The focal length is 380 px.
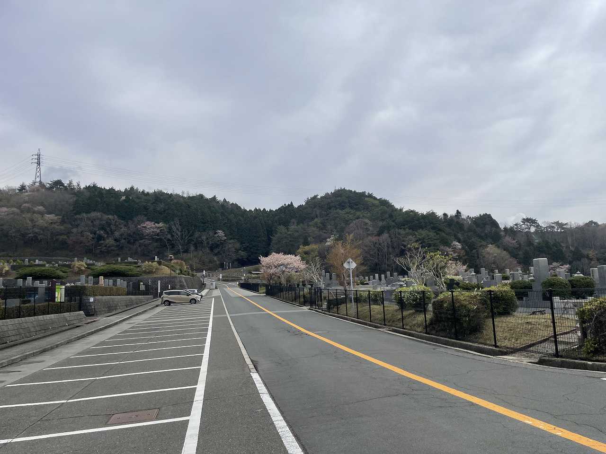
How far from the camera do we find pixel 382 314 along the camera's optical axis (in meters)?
17.7

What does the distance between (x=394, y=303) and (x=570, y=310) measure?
410 inches

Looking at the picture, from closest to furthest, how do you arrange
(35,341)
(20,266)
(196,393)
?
1. (196,393)
2. (35,341)
3. (20,266)

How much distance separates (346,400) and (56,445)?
398 centimetres

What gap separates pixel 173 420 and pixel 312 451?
2.41 metres

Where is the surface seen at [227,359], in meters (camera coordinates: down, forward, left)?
(3.57, 10.34, 2.03)

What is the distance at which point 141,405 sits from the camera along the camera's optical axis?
6422 millimetres

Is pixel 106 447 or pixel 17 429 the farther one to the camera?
pixel 17 429

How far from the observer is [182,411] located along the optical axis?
19.4 feet

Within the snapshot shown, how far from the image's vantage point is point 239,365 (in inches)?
370

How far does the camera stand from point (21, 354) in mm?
11883

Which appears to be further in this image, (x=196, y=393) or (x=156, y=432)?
(x=196, y=393)

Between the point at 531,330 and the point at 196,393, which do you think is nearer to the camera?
the point at 196,393

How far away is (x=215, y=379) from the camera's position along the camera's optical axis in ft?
26.3

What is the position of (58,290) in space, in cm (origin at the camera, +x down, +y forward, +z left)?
(329, 1980, 1261)

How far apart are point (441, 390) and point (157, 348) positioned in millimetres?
9884

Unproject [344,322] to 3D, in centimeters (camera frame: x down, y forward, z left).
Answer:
(474, 1903, -208)

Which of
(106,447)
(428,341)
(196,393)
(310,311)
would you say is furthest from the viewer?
(310,311)

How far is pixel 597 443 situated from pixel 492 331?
7305 millimetres

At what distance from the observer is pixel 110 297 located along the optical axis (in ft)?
95.0

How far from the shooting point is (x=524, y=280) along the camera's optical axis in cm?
2292

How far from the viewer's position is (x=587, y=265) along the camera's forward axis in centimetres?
7306

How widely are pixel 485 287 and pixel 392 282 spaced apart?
20720mm
